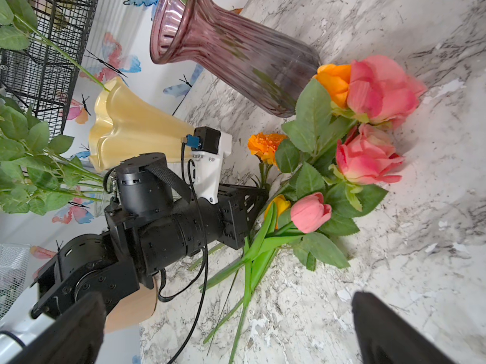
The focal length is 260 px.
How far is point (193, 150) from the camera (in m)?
0.325
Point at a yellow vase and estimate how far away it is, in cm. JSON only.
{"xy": [134, 129], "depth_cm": 38.9}
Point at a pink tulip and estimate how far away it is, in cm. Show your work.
Pixel: (310, 210)
Edge pixels: (294, 224), (323, 203)
Apparent span = √((323 - 294)² + (224 - 203)²) = 36 px
Real span ≈ 3.9 cm
Distance = focal length · real span / apparent span = 260 · 3.9 / 36 = 28.2 cm
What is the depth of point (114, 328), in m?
0.573
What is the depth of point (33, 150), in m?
0.428
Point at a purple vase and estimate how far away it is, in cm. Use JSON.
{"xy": [262, 62], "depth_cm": 31.5}
